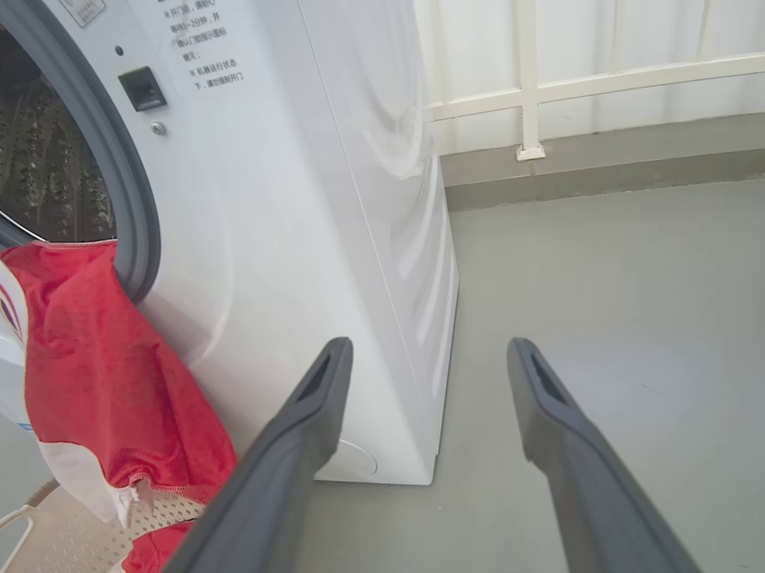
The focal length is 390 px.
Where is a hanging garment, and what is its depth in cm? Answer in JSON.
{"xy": [100, 375], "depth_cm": 33.2}
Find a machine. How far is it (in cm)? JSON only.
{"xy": [306, 199], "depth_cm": 22.5}
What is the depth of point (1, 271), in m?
0.334
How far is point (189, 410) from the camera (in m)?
0.345
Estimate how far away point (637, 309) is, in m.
0.590
